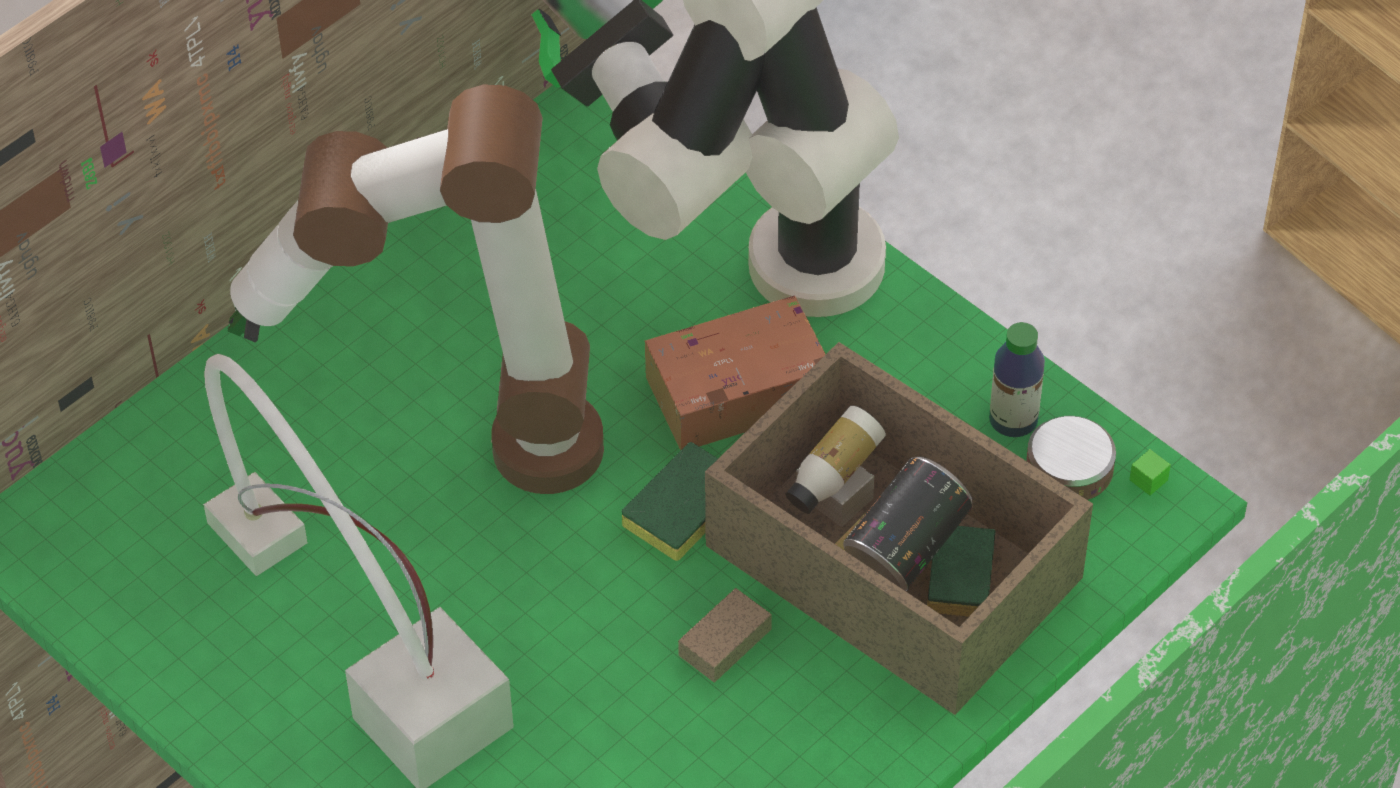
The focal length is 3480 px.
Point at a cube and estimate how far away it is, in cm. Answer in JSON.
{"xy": [1149, 472], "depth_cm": 334.9}
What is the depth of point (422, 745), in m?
3.113
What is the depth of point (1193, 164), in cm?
488.1
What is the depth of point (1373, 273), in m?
4.750
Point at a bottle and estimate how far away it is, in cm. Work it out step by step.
Location: (835, 458)
Endpoints: (795, 506), (871, 416)
Span in pixels = sqrt((871 - 795)^2 + (506 - 416)^2) = 118 px
Physical span: about 11.3 cm
Distance = focal length * physical span / span in pixels = 3480 * 11.3 / 118 = 333.3 cm
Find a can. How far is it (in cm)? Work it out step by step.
Location: (1074, 454)
Endpoints: (1037, 427), (1112, 474)
Span in pixels = sqrt((1112 - 1037)^2 + (474 - 427)^2) = 89 px
Physical span: about 8.7 cm
Distance = focal length * physical span / span in pixels = 3480 * 8.7 / 89 = 340.2 cm
